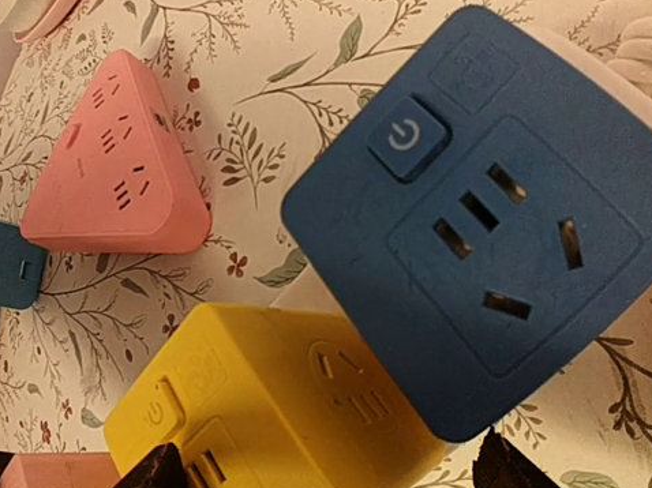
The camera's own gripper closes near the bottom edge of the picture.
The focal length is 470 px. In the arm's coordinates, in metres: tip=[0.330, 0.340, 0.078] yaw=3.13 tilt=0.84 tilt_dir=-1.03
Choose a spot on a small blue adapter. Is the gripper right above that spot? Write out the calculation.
Small blue adapter: at (509, 192)
Where the gripper would land: (331, 468)
Error right in the image ≈ 0.043 m
Error up in the image ≈ 0.051 m
Image right, in the arm's axes = (cos(yaw), sin(yaw)) = (cos(3.13), sin(3.13)) = (-1.000, 0.012)
Image up, in the arm's axes = (-sin(yaw), cos(yaw)) = (-0.012, -1.000)
Move = error right × image right + error up × image up = 0.043 × (-1.000, 0.012) + 0.051 × (-0.012, -1.000) = (-0.044, -0.050) m
Target = tip + move = (0.330, 0.340) + (-0.044, -0.050) = (0.286, 0.290) m
Distance to move = √((-0.044)² + (-0.050)²) = 0.067 m
Lined up (within 0.02 m)? 0.067 ≥ 0.02, so no
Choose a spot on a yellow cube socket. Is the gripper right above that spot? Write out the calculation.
Yellow cube socket: at (298, 436)
Where the gripper would land: (331, 468)
Error right in the image ≈ 0.002 m
Error up in the image ≈ 0.011 m
Image right, in the arm's axes = (cos(yaw), sin(yaw)) = (cos(3.13), sin(3.13)) = (-1.000, 0.012)
Image up, in the arm's axes = (-sin(yaw), cos(yaw)) = (-0.012, -1.000)
Move = error right × image right + error up × image up = 0.002 × (-1.000, 0.012) + 0.011 × (-0.012, -1.000) = (-0.002, -0.011) m
Target = tip + move = (0.330, 0.340) + (-0.002, -0.011) = (0.328, 0.329) m
Distance to move = √((-0.002)² + (-0.011)²) = 0.011 m
Lined up (within 0.02 m)? 0.011 < 0.02, so yes
